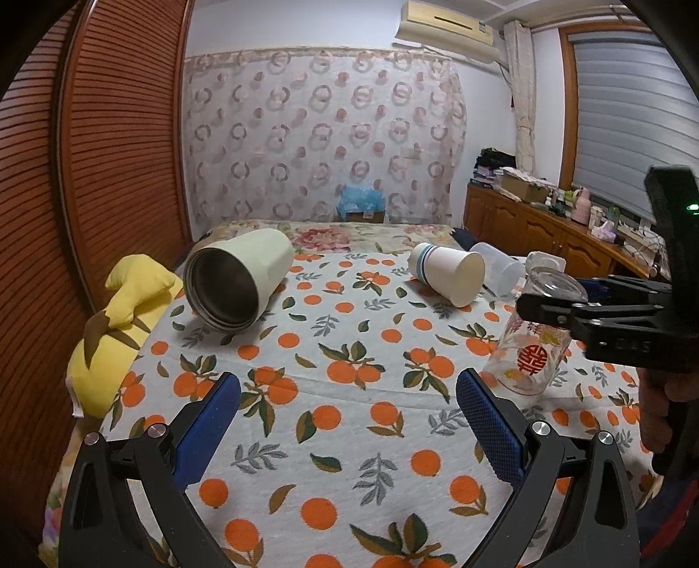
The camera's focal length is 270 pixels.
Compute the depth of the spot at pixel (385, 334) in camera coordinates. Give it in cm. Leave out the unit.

26.6

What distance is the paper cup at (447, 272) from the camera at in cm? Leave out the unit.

28.8

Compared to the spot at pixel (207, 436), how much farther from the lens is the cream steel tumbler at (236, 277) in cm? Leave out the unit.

23.0

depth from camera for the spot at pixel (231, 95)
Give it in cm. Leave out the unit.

148.3

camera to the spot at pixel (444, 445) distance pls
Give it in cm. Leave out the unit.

15.9

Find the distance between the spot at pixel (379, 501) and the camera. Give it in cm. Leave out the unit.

12.6

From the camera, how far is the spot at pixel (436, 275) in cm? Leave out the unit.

30.5

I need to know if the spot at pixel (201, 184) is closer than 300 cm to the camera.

Yep

